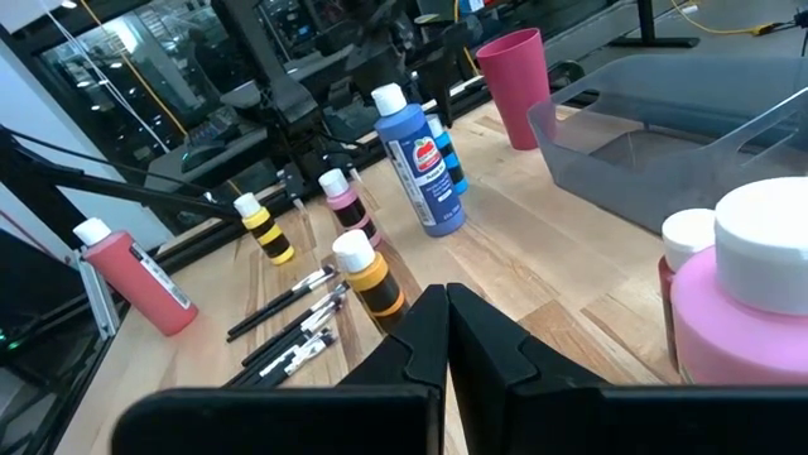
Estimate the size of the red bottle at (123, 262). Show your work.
Real span ≈ 16.4 cm
Endpoints: (83, 222), (186, 325)
Span in pixels = √((186 − 83)² + (325 − 222)²) = 146 px
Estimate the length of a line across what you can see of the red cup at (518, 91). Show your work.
Real span ≈ 6.6 cm
Endpoints: (495, 101), (548, 80)
Span in pixels = √((548 − 495)² + (101 − 80)²) = 57 px
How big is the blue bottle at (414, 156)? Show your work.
Real span ≈ 16.3 cm
Endpoints: (385, 86), (447, 233)
Span in pixels = √((447 − 385)² + (233 − 86)²) = 160 px
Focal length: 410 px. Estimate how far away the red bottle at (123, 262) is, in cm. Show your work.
Depth = focal length × real span ÷ span in pixels = 410 × 16.4 ÷ 146 = 46.1 cm
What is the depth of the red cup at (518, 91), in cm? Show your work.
Depth = focal length × real span ÷ span in pixels = 410 × 6.6 ÷ 57 = 47.5 cm
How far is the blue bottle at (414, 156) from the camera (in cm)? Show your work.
Depth = focal length × real span ÷ span in pixels = 410 × 16.3 ÷ 160 = 41.8 cm
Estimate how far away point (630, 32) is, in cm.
330.2
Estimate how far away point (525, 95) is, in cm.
48.8
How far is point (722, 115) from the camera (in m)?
0.382
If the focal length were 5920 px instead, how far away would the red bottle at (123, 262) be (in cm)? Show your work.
Depth = focal length × real span ÷ span in pixels = 5920 × 16.4 ÷ 146 = 665.0 cm
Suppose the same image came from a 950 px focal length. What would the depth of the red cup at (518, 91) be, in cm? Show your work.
Depth = focal length × real span ÷ span in pixels = 950 × 6.6 ÷ 57 = 110.0 cm
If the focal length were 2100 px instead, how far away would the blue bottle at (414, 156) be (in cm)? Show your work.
Depth = focal length × real span ÷ span in pixels = 2100 × 16.3 ÷ 160 = 213.9 cm
